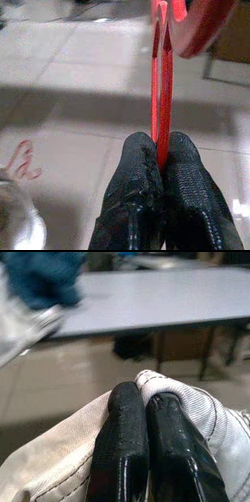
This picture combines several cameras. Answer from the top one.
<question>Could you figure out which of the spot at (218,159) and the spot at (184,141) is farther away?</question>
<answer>Probably the spot at (218,159).</answer>
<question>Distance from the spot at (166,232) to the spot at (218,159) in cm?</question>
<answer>Roughly 89.7 cm in a straight line.</answer>
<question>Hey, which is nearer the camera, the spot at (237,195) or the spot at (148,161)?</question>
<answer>The closer one is the spot at (148,161).</answer>
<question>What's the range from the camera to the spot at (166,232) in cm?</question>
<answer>The spot at (166,232) sits about 6.2 cm away.</answer>
